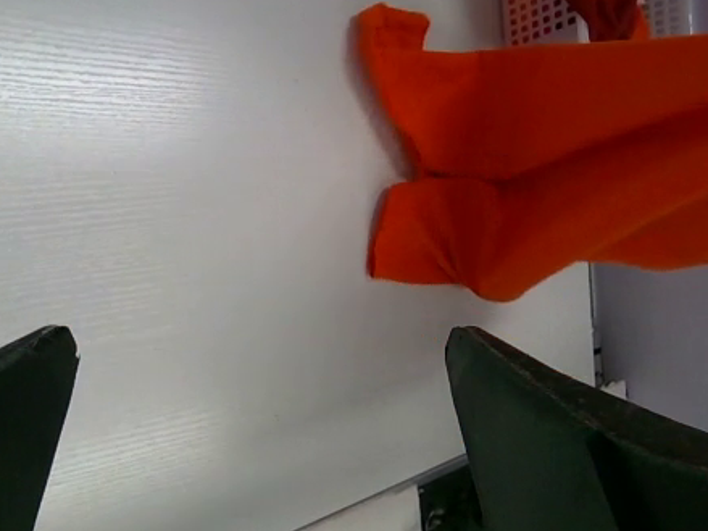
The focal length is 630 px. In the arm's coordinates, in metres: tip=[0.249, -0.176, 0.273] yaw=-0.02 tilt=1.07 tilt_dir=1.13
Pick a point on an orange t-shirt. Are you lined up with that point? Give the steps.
Orange t-shirt: at (537, 155)
Spot straight below the gripper: (1, 315)
Gap right in the picture ≈ 0.362 m
Gap up in the picture ≈ 0.117 m
Picture right, in the arm's axes = (cos(yaw), sin(yaw)) = (cos(-0.02), sin(-0.02)) = (1.000, -0.020)
Picture up, in the arm's axes = (-sin(yaw), cos(yaw)) = (0.020, 1.000)
Move = gap right × picture right + gap up × picture up = 0.362 × (1.000, -0.020) + 0.117 × (0.020, 1.000) = (0.364, 0.110) m
Goal = tip + move = (0.249, -0.176) + (0.364, 0.110) = (0.613, -0.066) m
Distance to move = √(0.364² + 0.110²) = 0.380 m
Lined up (within 0.02 m)? 0.380 ≥ 0.02, so no
